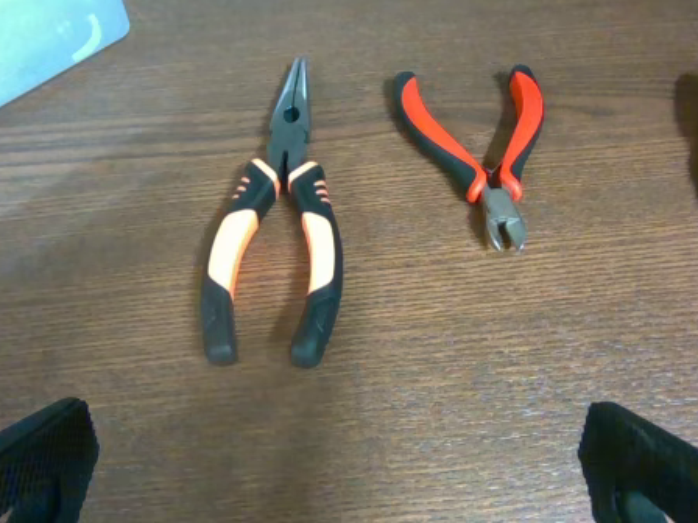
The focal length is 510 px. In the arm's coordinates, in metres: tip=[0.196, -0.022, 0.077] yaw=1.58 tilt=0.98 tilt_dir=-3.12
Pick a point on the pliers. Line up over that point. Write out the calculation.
Pliers: pixel (317, 234)
Going straight down, the gripper lands at: (340, 481)
Gap right in the picture ≈ -0.010 m
Gap up in the picture ≈ 0.088 m
Picture right, in the arm's axes = (cos(yaw), sin(yaw)) = (cos(1.58), sin(1.58)) = (-0.009, 1.000)
Picture up, in the arm's axes = (-sin(yaw), cos(yaw)) = (-1.000, -0.009)
Move = gap right × picture right + gap up × picture up = -0.010 × (-0.009, 1.000) + 0.088 × (-1.000, -0.009) = (-0.088, -0.011) m
Target = tip + move = (0.196, -0.022) + (-0.088, -0.011) = (0.108, -0.033) m
Distance to move = √((-0.088)² + (-0.011)²) = 0.089 m
Already lined up (within 0.02 m)? 0.089 ≥ 0.02, so no
